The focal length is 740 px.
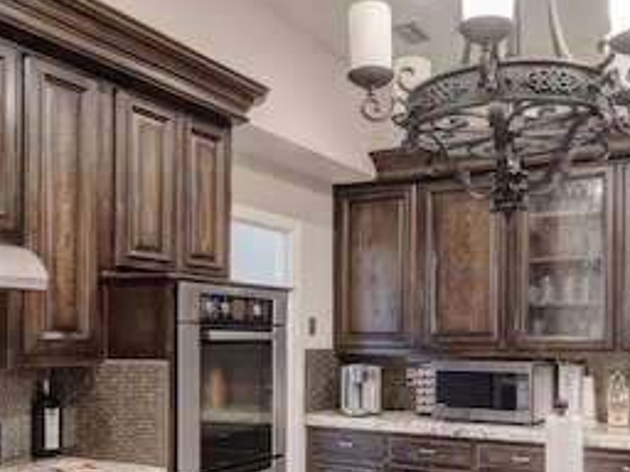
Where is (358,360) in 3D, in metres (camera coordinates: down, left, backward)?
(0.83, -0.29, -4.84)

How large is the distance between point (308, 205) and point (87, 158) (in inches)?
77.3

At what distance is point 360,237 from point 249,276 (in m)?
0.82

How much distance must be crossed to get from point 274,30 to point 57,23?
1479mm

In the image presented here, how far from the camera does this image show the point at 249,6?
12.6 ft

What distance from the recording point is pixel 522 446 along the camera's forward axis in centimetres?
373

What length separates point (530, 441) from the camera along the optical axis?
12.2ft

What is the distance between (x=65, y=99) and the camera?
112 inches

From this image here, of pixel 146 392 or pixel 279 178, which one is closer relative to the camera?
pixel 146 392

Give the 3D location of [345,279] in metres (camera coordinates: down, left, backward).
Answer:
(0.29, -0.20, -4.74)

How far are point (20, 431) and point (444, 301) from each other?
95.8 inches

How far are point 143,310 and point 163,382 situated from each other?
0.28 metres

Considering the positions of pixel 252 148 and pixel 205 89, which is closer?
pixel 205 89

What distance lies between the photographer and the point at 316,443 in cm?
437

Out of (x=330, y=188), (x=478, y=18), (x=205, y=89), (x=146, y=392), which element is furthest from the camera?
(x=330, y=188)

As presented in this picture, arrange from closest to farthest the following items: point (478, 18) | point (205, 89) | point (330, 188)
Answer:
point (478, 18), point (205, 89), point (330, 188)

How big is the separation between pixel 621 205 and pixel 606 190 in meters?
0.12

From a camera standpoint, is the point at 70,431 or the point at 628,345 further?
the point at 628,345

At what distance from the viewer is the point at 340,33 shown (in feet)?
13.8

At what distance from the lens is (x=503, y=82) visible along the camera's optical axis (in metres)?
1.66

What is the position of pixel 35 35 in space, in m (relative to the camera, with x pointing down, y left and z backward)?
(-0.65, 0.92, -2.70)

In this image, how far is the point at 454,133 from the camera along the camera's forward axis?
195 cm

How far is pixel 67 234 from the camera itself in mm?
2799
